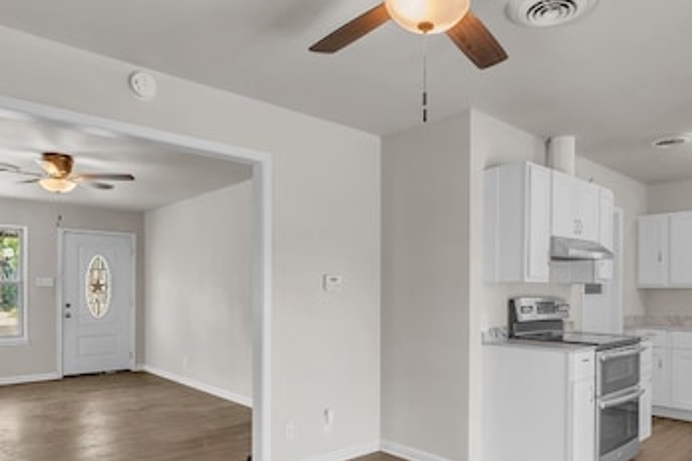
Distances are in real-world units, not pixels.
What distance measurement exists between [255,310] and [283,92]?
1.43 meters

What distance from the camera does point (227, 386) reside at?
6265 millimetres

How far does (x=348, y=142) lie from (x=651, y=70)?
203cm

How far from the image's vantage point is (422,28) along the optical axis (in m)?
1.78

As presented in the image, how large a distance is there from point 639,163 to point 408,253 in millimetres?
2683

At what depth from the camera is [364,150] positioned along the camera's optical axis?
14.0ft

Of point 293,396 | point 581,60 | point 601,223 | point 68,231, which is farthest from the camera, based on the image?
point 68,231

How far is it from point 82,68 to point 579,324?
14.1ft

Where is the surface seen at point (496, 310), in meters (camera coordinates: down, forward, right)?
(0.60, 3.80, 1.11)

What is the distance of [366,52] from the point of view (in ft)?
9.49

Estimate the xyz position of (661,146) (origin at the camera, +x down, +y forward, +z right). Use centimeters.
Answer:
(-68, 445, 263)

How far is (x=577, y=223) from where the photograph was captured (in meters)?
4.09

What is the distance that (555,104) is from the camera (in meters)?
3.58

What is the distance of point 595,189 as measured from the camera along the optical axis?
14.2ft

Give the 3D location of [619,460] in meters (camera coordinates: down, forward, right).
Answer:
(1.62, 3.48, 1.93)

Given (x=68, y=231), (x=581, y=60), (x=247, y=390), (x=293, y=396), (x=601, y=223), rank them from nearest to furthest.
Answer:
(x=581, y=60) < (x=293, y=396) < (x=601, y=223) < (x=247, y=390) < (x=68, y=231)

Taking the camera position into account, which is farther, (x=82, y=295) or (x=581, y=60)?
(x=82, y=295)

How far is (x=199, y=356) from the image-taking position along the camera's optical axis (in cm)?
691

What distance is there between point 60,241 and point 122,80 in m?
5.64

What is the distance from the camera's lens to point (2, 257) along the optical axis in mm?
7459

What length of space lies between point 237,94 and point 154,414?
359 cm

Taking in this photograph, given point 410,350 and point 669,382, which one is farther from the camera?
point 669,382

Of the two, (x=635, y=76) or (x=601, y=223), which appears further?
(x=601, y=223)
